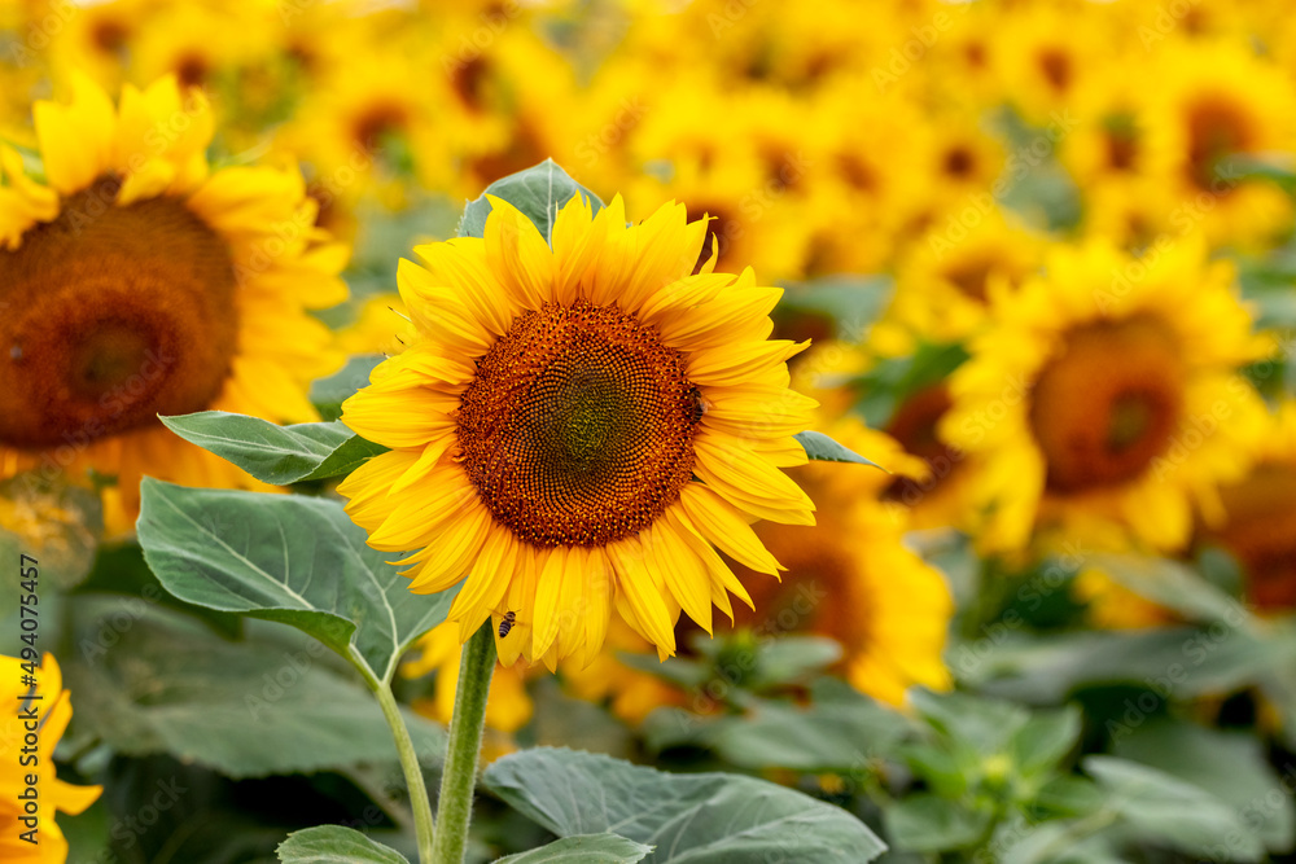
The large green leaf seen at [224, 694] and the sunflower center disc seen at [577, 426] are thirty-four centimetres apart.
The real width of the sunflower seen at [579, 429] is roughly eighteen centimetres.
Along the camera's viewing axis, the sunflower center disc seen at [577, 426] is seventy-six centimetres out.
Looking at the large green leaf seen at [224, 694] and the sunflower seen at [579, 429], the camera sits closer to the sunflower.
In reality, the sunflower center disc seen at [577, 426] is ten centimetres wide.
